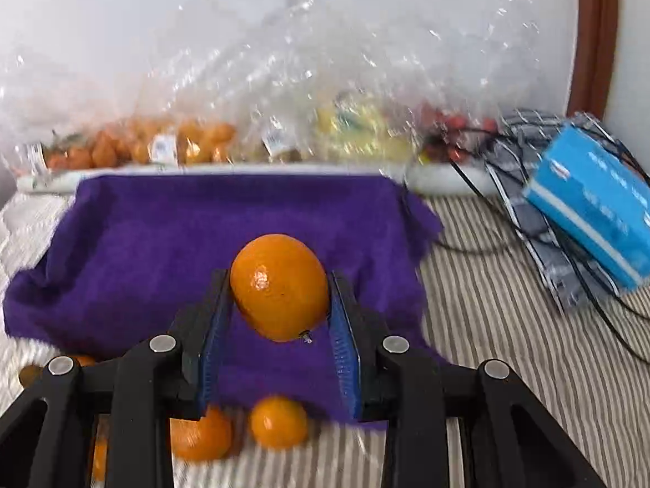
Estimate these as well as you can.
Question: If this photo were printed as a transparency, would the purple towel near (138,247) appear on the left or right when viewed face-down?
Answer: right

Question: Drag the purple towel near (138,247) horizontally toward the nearest side edge of the frame. Which of its sides is at the back, left or right?
Answer: right

